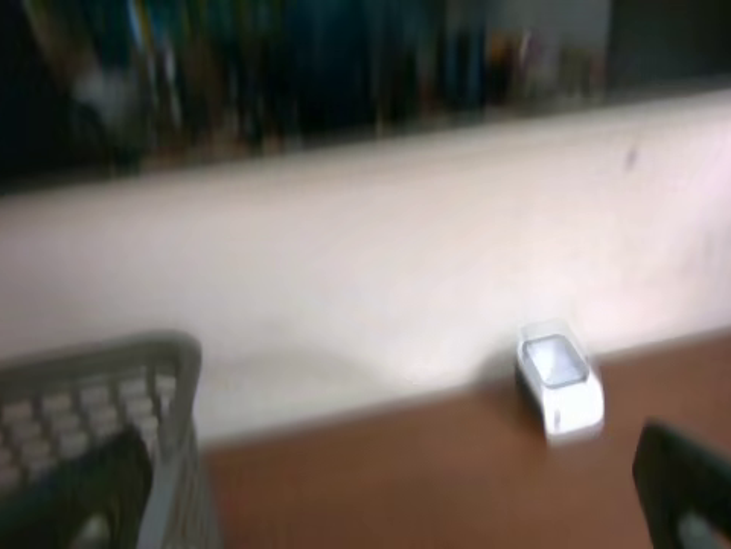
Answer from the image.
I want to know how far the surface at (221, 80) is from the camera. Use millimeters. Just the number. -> 588
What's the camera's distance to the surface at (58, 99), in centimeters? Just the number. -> 57.9
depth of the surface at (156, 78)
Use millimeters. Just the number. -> 581
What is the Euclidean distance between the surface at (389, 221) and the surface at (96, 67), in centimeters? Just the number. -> 37.9
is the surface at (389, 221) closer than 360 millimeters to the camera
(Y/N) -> N.
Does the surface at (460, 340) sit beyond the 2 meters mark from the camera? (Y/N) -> N.
